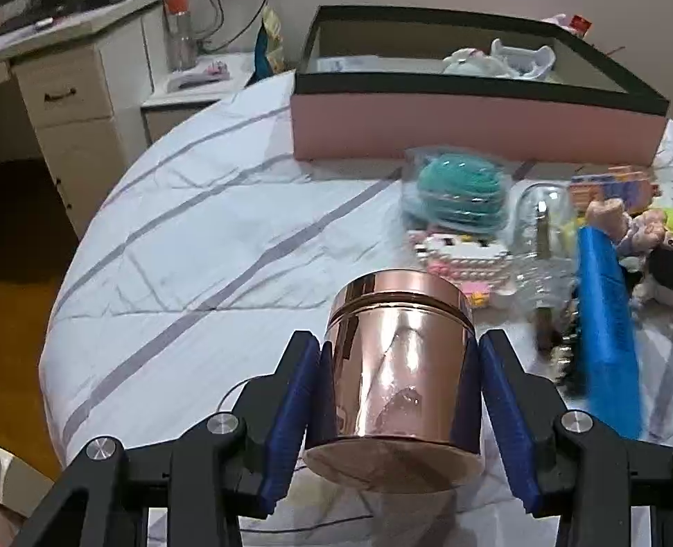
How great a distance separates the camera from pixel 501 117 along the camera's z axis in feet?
0.810

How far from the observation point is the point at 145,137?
1101 mm

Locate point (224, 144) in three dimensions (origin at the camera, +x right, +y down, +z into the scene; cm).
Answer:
(-8.1, -8.8, 28.4)

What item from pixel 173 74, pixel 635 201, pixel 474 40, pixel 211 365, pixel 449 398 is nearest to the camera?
pixel 449 398

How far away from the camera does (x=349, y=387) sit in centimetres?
9.9

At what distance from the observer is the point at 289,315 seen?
178 millimetres

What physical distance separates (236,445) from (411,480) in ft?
0.172

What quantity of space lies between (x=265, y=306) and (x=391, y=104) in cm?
14.6

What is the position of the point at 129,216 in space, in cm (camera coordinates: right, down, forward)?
(-12.2, -3.0, 22.9)

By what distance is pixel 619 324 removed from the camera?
133 mm

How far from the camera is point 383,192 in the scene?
0.241 m

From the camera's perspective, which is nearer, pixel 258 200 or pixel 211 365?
pixel 211 365

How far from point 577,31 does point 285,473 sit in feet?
5.140

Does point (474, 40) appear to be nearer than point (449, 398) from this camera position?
No

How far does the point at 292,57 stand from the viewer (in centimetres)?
129.6

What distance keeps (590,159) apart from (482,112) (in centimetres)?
9.7

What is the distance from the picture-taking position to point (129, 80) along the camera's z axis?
3.148ft

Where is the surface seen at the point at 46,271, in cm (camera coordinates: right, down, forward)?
(-99.8, 2.1, 121.5)

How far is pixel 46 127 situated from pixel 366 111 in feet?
3.585

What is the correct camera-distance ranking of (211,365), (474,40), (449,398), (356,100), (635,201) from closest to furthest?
1. (449,398)
2. (211,365)
3. (635,201)
4. (356,100)
5. (474,40)

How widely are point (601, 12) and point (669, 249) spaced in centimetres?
150.9

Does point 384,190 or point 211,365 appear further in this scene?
point 384,190

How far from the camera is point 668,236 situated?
0.540ft
